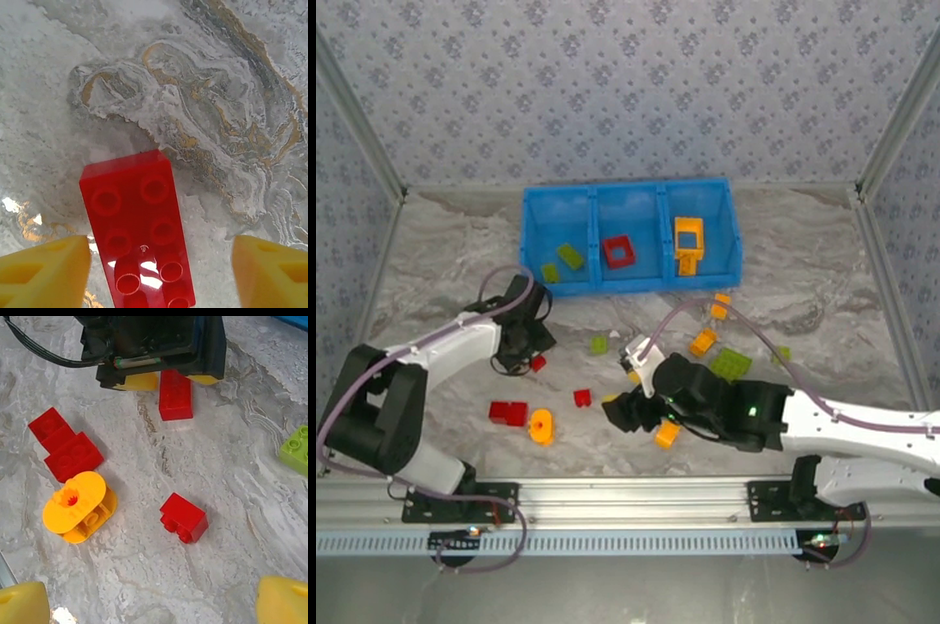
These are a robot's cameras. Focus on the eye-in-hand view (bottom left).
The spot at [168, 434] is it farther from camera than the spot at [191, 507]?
yes
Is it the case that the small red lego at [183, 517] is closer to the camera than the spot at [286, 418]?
yes
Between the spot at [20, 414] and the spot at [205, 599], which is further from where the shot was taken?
the spot at [20, 414]
